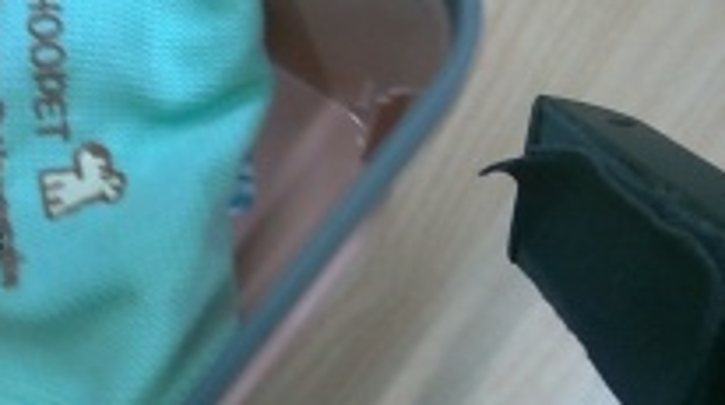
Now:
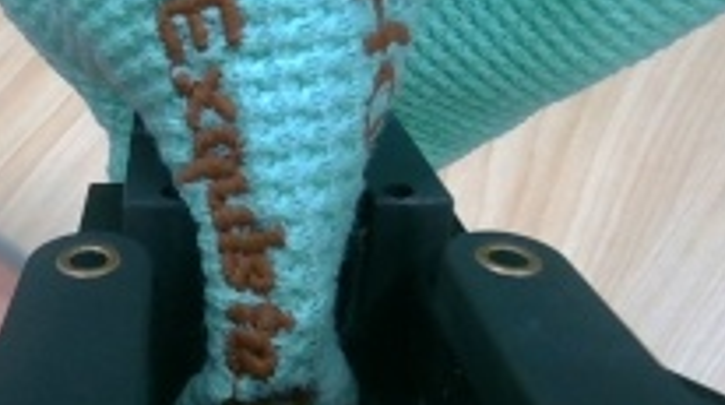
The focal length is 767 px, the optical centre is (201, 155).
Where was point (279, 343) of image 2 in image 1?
out of view
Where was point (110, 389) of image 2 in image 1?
on the gripper
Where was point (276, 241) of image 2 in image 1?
out of view
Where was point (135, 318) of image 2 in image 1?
on the gripper
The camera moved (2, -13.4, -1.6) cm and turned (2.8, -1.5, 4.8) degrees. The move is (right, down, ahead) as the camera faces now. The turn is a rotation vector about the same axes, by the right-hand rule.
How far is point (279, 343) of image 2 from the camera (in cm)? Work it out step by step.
In image 1: out of view, so can't triangulate
Depth: about 8.1 cm
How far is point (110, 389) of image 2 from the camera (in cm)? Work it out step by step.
In image 1: it moves with the camera, so can't triangulate
Depth: about 6.0 cm
